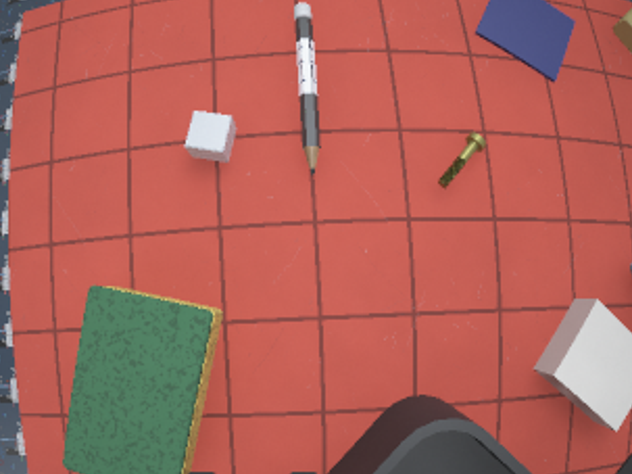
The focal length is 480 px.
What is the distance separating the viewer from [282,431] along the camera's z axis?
239mm

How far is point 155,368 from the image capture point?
207 mm

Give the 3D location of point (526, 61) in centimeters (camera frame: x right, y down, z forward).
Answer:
(13.0, -11.1, 26.9)

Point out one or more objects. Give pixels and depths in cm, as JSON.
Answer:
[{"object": "block", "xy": [595, 362], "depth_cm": 22.7}, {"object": "cube", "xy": [211, 136], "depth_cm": 23.7}, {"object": "sponge", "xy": [140, 389], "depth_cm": 20.5}, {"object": "pencil", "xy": [307, 84], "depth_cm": 25.4}, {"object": "bolt", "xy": [464, 157], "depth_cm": 25.3}]

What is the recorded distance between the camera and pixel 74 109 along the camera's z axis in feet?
0.85

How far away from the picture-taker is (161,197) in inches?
9.94

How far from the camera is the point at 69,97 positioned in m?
0.26

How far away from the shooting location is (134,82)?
0.856 ft

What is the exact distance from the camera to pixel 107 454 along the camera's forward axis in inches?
7.88

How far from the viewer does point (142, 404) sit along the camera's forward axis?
204 mm
